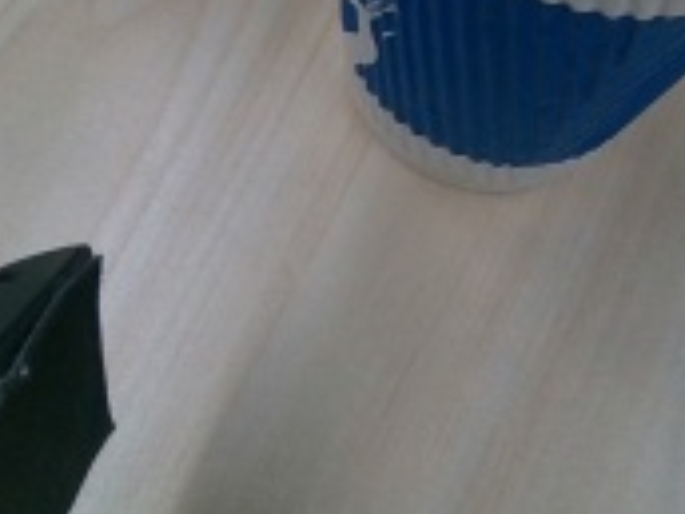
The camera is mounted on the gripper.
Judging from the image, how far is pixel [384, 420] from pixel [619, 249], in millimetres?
They're about 58 mm apart.
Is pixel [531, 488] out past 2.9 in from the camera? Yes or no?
Yes
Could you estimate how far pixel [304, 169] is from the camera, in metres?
That's 0.169 m.
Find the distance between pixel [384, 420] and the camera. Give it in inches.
Pixel [384, 420] sits about 6.1 in away.
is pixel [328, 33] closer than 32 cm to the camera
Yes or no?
Yes
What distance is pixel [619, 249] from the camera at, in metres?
I'd say 0.169 m.
